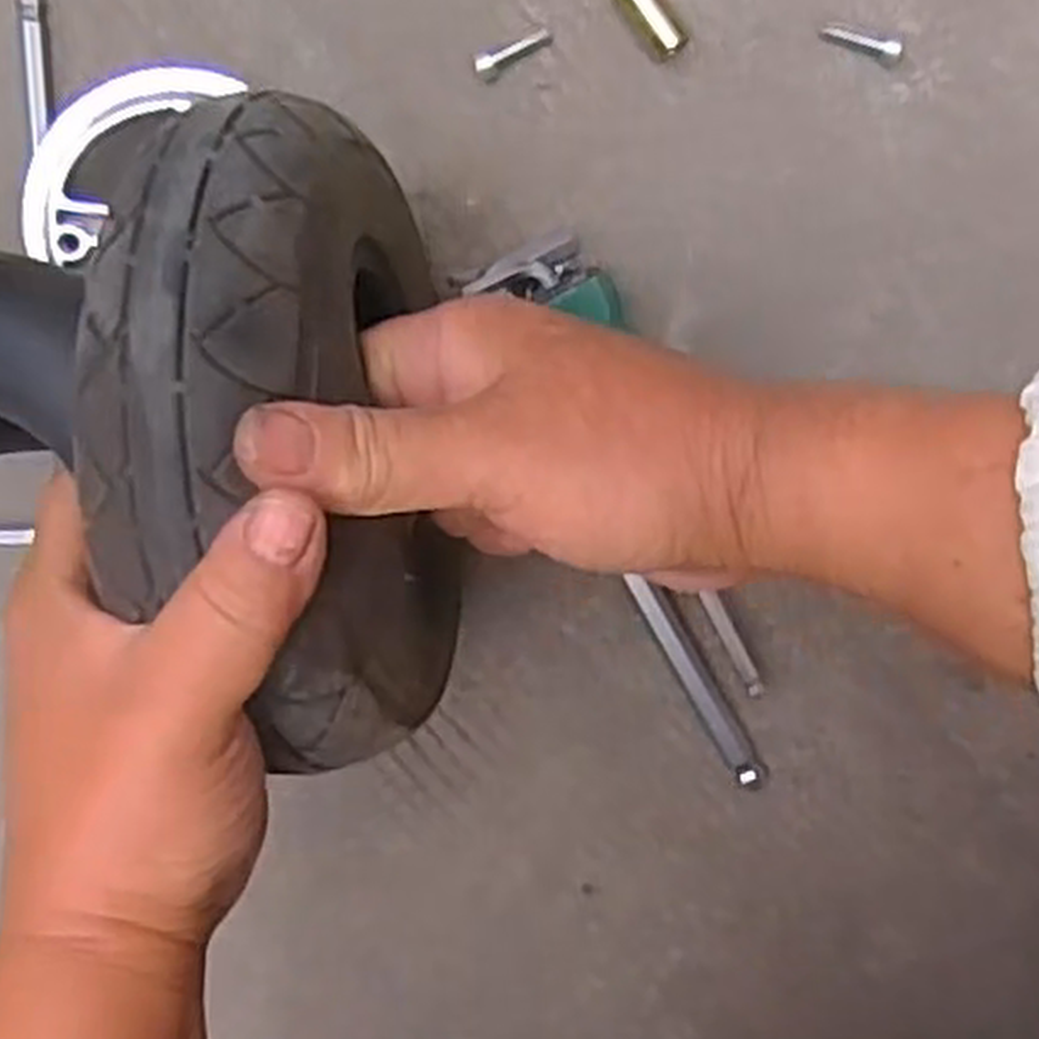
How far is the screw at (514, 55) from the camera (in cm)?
41.0
